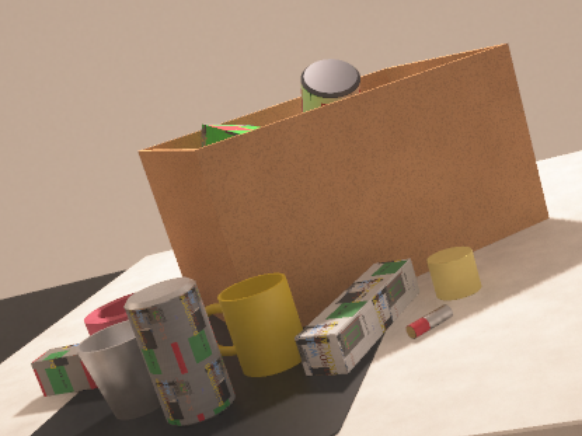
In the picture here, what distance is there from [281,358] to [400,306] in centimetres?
14.1

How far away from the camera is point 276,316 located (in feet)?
2.505

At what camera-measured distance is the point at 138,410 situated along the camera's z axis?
76.7 cm

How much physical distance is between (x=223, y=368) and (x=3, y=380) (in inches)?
17.71

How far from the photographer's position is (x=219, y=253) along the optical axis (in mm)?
880

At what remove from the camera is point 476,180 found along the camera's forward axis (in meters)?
0.945

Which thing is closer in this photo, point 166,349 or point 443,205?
point 166,349

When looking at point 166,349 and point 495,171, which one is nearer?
point 166,349

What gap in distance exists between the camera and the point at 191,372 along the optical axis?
2.282 ft

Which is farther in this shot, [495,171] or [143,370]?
[495,171]

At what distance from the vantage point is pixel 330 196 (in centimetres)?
87.7

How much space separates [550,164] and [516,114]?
0.350 metres

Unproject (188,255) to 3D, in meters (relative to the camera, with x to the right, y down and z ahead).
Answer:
(-0.132, 0.049, 1.038)

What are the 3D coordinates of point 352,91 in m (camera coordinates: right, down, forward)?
(0.075, -0.153, 0.978)

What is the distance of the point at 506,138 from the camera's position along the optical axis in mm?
957

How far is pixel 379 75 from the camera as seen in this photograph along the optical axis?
121.5cm

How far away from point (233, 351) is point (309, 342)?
0.112 m
